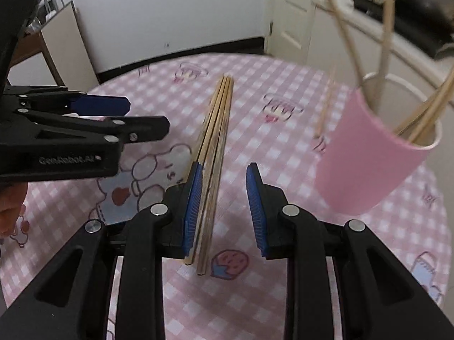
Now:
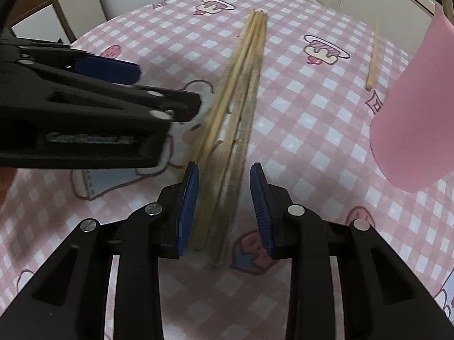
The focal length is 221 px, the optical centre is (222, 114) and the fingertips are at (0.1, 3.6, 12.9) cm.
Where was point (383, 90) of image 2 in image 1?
[330, 135]
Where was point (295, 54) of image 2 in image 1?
[255, 115]
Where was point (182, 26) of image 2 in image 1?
[165, 94]
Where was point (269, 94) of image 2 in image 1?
[233, 152]
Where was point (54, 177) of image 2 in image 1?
[64, 204]
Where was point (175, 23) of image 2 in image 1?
[158, 91]
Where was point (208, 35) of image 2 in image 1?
[186, 102]
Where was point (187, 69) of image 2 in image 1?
[171, 134]
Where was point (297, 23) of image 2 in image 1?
[259, 84]
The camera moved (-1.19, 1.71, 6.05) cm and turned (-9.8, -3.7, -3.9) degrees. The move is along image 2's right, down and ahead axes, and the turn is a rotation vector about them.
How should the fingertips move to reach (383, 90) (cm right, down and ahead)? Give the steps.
Match in image 1: (330, 135)
Lens distortion: too large to triangulate
Estimated depth ≈ 17.1 cm
Right of the camera ≈ 15.5 cm
Down from the camera ≈ -2.3 cm
Offset = (right, down, depth) - fingertips = (15.5, -2.3, 17.1) - (0.1, 3.6, 12.9) = (15.4, -5.9, 4.2) cm
Would the fingertips close on that exact spot? no
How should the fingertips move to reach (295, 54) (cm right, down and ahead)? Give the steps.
Match in image 1: (255, 115)
Lens distortion: too large to triangulate
Estimated depth ≈ 20.1 cm
Right of the camera ≈ 7.1 cm
Down from the camera ≈ -5.9 cm
Offset = (right, down, depth) - fingertips = (7.1, -5.9, 20.1) - (0.1, 3.6, 12.9) = (7.0, -9.5, 7.2) cm
Would the fingertips close on that exact spot? no
